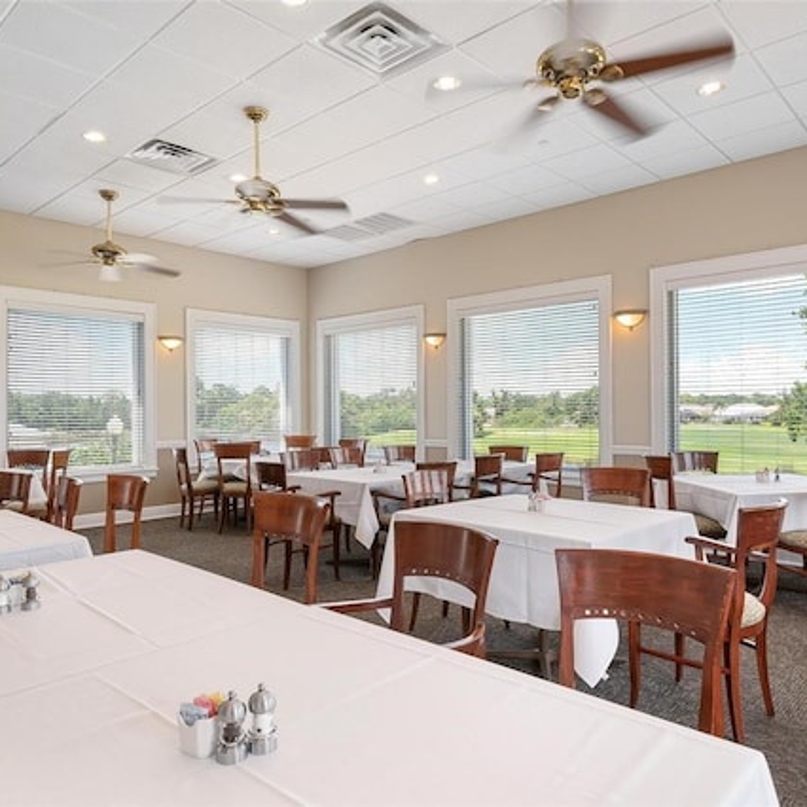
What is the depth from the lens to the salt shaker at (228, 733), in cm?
96.1
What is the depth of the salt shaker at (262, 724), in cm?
99.0
